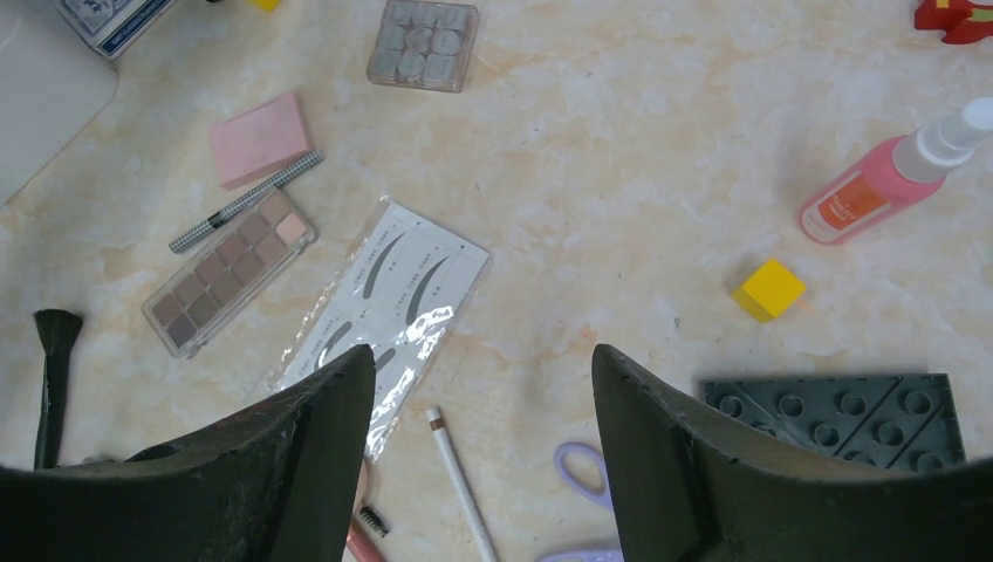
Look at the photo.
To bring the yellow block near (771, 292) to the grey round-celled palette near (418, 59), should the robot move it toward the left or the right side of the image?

Left

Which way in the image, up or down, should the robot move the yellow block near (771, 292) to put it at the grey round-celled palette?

Up

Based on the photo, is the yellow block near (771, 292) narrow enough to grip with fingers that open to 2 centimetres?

Nope

